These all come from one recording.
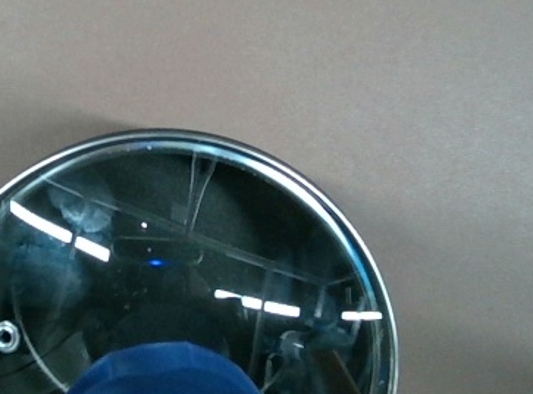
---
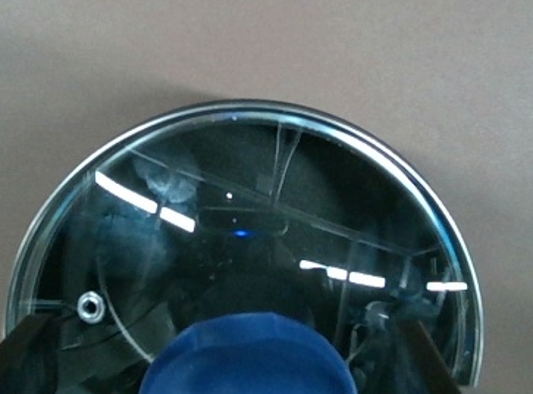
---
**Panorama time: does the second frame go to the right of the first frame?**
no

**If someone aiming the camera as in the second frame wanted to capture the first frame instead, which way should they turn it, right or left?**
right

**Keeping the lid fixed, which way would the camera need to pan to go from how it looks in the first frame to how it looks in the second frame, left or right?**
left

